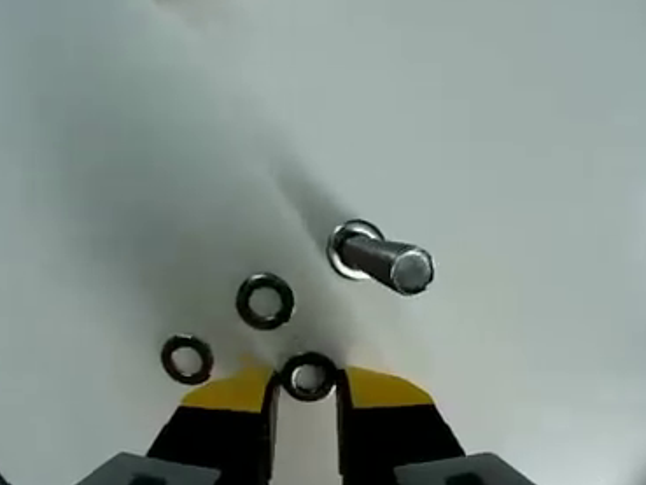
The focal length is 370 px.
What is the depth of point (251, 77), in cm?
12.5
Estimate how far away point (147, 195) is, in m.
0.12
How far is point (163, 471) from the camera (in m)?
0.06
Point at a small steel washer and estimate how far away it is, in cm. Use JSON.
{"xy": [263, 281], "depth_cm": 12.1}
